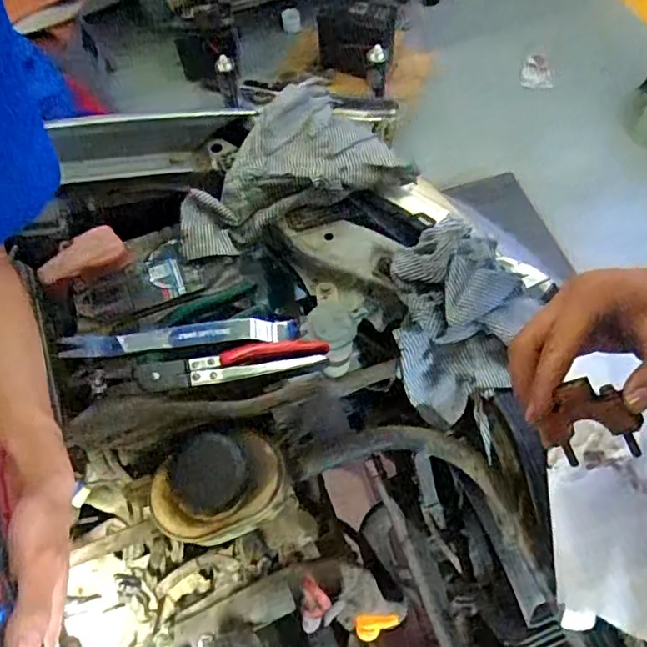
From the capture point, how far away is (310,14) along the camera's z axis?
1.782m

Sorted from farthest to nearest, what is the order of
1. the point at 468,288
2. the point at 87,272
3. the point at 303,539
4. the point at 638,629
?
the point at 303,539
the point at 87,272
the point at 468,288
the point at 638,629

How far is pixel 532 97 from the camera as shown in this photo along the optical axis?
176.5cm

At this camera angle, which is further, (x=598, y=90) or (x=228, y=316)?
(x=598, y=90)

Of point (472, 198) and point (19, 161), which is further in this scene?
point (472, 198)

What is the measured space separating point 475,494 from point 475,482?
0.053ft

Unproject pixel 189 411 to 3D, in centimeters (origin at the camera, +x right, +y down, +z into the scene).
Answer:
(-11.8, 7.8, 50.9)

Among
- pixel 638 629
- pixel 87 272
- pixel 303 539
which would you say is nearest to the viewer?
pixel 638 629

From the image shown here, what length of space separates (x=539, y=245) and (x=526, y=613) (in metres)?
1.422

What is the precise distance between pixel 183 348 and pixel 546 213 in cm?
153.9

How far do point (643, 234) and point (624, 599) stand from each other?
5.376 feet

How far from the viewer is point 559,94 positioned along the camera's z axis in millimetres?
1740

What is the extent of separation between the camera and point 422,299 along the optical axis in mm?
552

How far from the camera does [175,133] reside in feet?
2.172

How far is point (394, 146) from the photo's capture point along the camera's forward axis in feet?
5.473

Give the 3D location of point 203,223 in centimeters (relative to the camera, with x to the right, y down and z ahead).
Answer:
(-12.6, -10.5, 60.6)

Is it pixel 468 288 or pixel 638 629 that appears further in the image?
pixel 468 288

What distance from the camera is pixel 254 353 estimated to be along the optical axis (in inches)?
20.91

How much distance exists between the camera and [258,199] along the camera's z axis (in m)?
0.604

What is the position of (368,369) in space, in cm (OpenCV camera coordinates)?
(4.7, 4.8, 59.5)

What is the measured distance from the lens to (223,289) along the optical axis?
569mm

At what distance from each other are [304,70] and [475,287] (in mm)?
1592

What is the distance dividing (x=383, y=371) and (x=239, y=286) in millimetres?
172
